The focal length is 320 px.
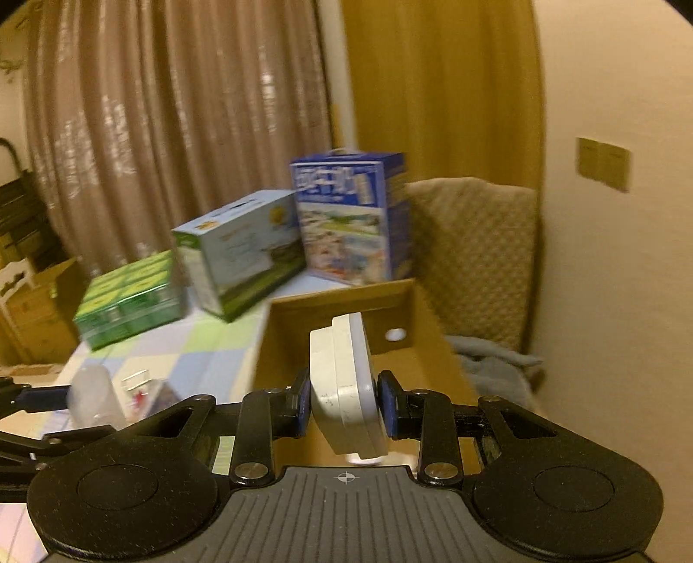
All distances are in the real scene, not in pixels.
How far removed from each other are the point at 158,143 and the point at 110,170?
0.402 m

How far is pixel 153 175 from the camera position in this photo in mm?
1353

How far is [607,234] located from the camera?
528mm

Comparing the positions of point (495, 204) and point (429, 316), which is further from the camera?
point (495, 204)

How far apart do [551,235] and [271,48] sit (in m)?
1.360

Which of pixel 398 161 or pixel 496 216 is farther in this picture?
pixel 496 216

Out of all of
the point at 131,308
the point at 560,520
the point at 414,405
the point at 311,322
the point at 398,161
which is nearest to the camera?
the point at 560,520

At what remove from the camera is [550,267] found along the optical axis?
0.777 m

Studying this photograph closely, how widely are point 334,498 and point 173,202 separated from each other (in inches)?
65.29

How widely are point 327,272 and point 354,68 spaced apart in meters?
0.473

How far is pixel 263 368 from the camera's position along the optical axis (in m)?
0.369

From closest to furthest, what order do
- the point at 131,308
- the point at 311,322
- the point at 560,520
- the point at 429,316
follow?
the point at 560,520 → the point at 429,316 → the point at 311,322 → the point at 131,308

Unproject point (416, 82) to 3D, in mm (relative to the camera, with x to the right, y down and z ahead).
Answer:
(157, -484, 592)

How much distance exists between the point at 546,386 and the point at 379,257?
0.688 meters

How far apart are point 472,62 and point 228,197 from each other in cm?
129.5

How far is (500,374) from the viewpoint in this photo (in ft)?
2.390

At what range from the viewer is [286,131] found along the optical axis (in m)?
1.342

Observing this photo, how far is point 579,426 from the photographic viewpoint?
2.175 ft

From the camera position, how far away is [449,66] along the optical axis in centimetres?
57.1

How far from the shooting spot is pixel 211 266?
58.5 cm

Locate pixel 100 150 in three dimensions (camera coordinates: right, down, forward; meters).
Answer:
(-1.330, -0.811, 1.238)

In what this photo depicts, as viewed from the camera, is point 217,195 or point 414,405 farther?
point 217,195

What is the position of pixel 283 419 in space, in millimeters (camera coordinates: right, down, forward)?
(-19, 36, 93)
